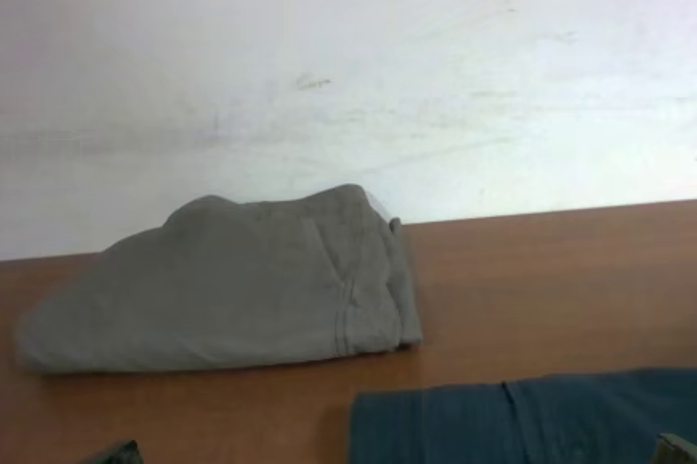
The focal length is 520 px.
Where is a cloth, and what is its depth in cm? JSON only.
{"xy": [262, 283], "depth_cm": 46.1}
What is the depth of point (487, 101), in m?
0.575
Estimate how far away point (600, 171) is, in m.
0.623
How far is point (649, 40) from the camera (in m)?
0.561
